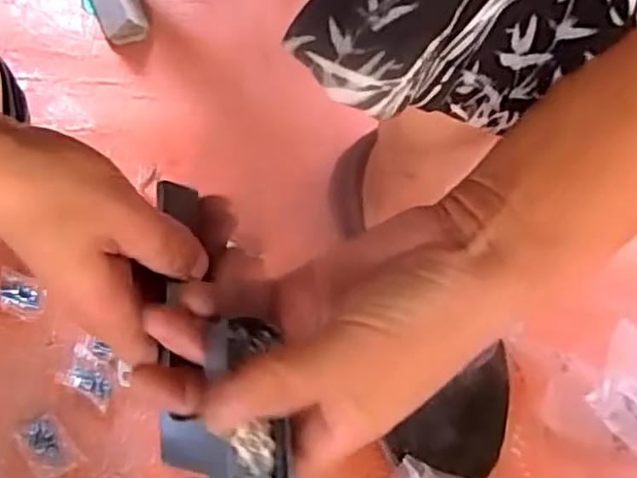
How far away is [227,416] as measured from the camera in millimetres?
223

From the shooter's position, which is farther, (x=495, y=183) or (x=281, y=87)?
(x=281, y=87)

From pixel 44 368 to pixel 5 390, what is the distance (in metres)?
0.031

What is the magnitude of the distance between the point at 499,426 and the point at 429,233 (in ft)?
0.795

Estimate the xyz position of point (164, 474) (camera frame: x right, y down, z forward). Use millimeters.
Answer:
(-100, 153, 418)

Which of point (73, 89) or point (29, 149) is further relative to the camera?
point (73, 89)

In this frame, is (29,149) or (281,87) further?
(281,87)

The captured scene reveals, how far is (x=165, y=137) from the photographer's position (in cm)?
54.1

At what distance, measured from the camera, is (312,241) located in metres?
0.537

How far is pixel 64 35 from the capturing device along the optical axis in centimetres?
57.6

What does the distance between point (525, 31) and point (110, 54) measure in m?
0.397

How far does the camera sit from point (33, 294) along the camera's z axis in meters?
0.445

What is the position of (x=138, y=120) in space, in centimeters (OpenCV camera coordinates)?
(-14.9, -9.6, 54.7)

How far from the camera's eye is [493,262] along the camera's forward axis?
25.4 cm

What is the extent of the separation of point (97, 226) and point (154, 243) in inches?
0.98

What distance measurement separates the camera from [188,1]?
63.1 centimetres

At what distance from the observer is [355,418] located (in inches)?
10.14

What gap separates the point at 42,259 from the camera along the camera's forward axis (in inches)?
9.92

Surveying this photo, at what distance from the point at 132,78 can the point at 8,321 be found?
0.785 ft

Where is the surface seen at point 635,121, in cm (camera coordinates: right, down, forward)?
(10.2, -3.7, 26.5)
